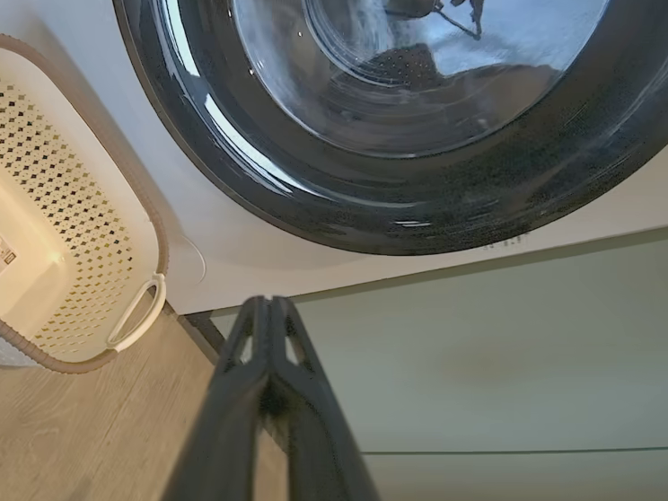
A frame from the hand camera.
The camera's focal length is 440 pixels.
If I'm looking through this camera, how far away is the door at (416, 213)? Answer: ~44.6 cm
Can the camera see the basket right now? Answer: yes
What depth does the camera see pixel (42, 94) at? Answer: ~40.8 cm
